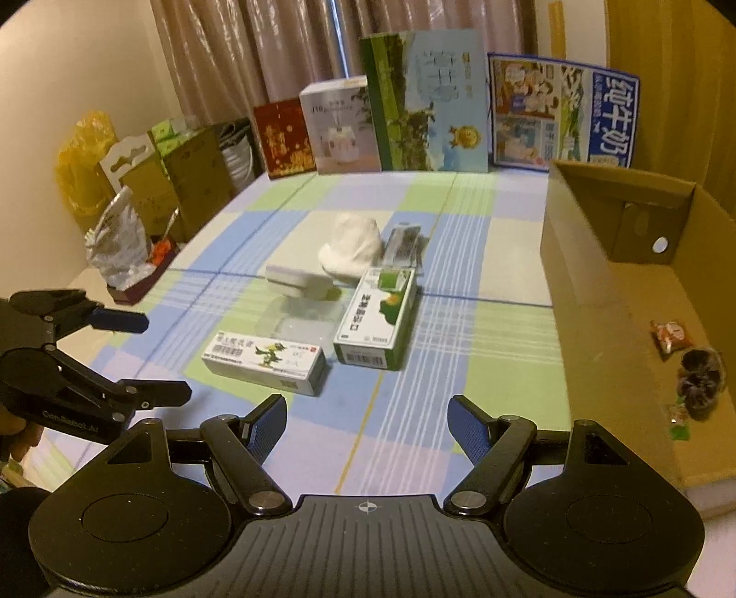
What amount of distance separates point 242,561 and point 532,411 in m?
0.269

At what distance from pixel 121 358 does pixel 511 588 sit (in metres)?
0.491

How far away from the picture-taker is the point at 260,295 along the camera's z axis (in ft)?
1.384

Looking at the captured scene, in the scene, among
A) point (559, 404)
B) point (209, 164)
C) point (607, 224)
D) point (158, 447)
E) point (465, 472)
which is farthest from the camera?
point (209, 164)

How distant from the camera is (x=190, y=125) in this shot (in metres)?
1.205

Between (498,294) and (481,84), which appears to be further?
(481,84)

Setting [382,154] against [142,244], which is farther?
[142,244]

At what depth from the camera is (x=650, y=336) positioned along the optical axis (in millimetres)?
271

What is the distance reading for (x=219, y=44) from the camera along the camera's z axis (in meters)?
1.204

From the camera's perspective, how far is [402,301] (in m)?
0.331

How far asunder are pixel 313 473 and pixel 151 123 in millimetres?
2066

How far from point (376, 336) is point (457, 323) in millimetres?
89

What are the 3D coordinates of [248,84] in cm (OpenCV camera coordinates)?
(-56.2, -111.5, 130.3)

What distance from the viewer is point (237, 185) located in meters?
1.473

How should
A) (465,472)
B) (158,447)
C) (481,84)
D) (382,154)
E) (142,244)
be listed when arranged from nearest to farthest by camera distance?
(158,447)
(465,472)
(481,84)
(382,154)
(142,244)

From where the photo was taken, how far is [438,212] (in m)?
0.489

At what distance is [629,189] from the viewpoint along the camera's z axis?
0.929 feet

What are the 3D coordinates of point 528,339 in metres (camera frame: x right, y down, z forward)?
(0.157, 0.020, 0.308)

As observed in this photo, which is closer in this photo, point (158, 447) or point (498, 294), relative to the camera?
point (158, 447)

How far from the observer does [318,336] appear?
0.356 m

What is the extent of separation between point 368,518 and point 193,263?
21.56 inches

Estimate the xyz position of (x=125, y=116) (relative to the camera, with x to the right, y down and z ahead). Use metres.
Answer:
(-1.286, -1.080, 1.271)

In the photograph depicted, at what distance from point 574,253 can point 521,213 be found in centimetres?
24.5
